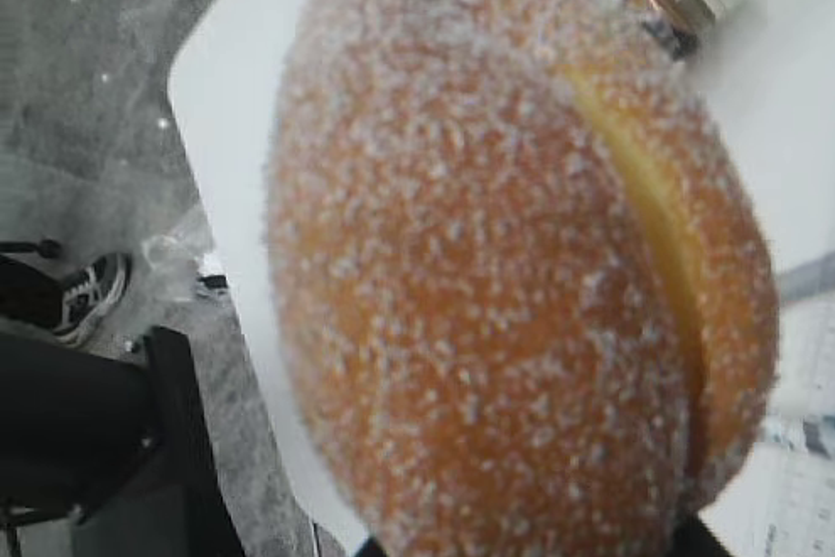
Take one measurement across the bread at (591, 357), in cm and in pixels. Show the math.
Actual span: about 5.2 cm
Endpoints: (289, 357), (773, 357)
Span in pixels = 773 - 289 = 484 px
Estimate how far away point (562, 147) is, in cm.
7.7
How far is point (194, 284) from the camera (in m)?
1.744
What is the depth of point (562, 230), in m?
0.075
